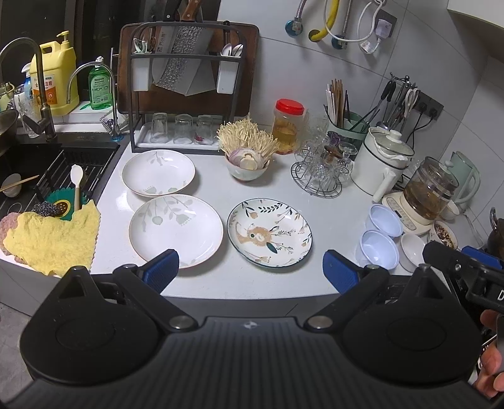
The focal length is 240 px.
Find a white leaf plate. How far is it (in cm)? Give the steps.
Position in the image: (268, 232)
Edges: (228, 219), (310, 247)
Size in the image = √((310 − 228)² + (247 − 219)²) = 87 px
Physical size ≈ 18.2 cm
Distance = focal length × physical size ÷ size in the image = 240 × 18.2 ÷ 87 = 50.2 cm
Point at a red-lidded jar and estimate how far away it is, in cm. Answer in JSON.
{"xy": [287, 111], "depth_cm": 69.3}
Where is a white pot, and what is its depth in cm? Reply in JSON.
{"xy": [377, 170], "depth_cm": 66.0}
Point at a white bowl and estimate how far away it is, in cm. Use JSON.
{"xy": [377, 249], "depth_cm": 53.7}
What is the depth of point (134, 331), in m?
0.051
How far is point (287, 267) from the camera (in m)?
0.460
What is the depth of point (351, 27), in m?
0.559
